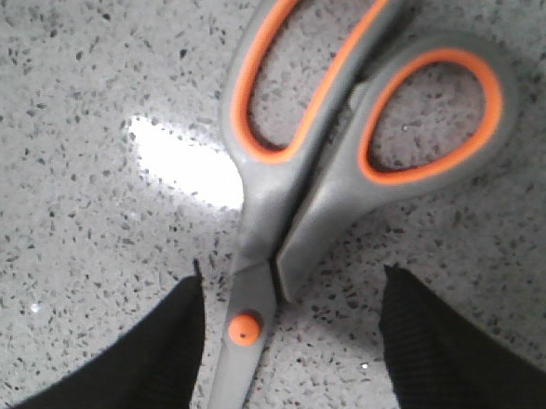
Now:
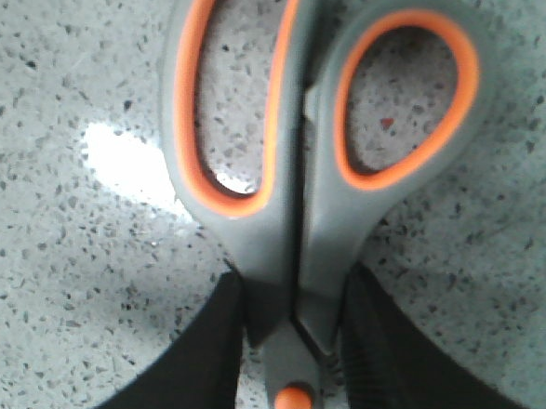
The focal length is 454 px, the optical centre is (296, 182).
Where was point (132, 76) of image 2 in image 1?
[188, 28]
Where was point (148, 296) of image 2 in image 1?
[192, 220]
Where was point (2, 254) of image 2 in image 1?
[73, 178]
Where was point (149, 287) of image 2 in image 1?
[193, 212]
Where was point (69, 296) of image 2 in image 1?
[126, 217]
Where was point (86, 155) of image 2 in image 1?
[146, 95]
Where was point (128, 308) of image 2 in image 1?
[175, 229]
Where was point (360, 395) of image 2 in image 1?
on the gripper
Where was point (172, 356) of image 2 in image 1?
on the gripper
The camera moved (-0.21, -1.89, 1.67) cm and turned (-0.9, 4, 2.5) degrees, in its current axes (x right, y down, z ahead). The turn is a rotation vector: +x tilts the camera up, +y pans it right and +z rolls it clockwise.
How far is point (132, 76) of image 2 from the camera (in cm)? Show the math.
Same point in image 1: (188, 28)
Lens distortion: small
Corrected for the turn = (188, 28) rotated by (0.9, -4, -2.5) degrees = (146, 23)
Shift in y = 23 - 76 = -53 px
Pixels from centre = 23 - 182 = -159 px
Depth = (focal length × move down - pixels from centre × move ahead) / shift = (454 × (-1.89) - (-159) × 1.67) / (-53) = (-858.06 - (-265.53)) / (-53) = -592.53 / (-53) = 11.2 cm
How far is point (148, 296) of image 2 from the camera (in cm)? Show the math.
Same point in image 1: (192, 220)
Lens distortion: small
Corrected for the turn = (192, 220) rotated by (0.9, -4, -2.5) degrees = (160, 219)
Shift in y = 219 - 296 = -77 px
Pixels from centre = 219 - 182 = 37 px
Depth = (focal length × move down - pixels from centre × move ahead) / shift = (454 × (-1.89) - 37 × 1.67) / (-77) = (-858.06 - 61.79) / (-77) = -919.85 / (-77) = 11.9 cm
